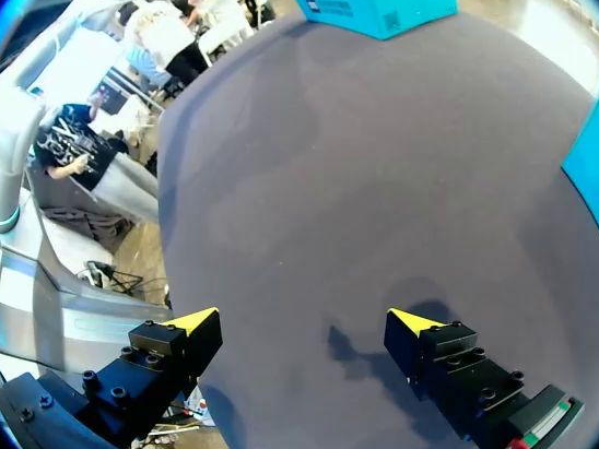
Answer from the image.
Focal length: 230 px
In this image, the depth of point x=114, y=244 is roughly 91.8 in.
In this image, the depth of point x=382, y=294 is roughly 8.8 in.
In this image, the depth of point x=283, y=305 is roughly 10.6 in.
